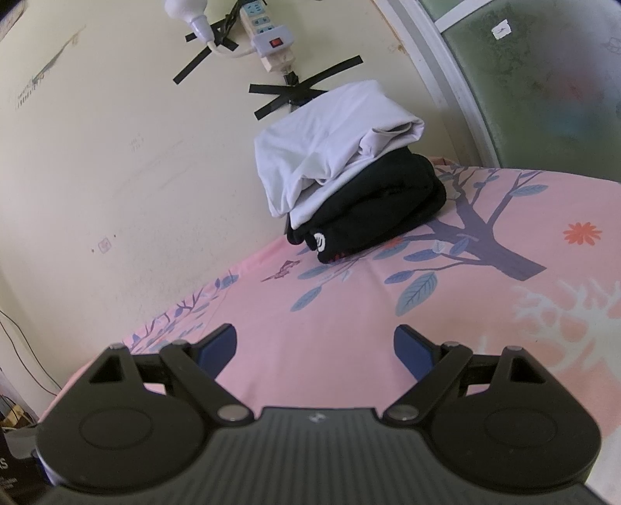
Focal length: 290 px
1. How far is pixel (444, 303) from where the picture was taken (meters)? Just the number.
0.179
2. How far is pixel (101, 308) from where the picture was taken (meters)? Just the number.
0.526
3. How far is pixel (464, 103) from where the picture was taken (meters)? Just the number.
0.413
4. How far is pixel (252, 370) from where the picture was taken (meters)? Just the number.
0.226
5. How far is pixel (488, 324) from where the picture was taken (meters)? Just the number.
0.141
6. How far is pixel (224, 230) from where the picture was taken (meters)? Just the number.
0.523
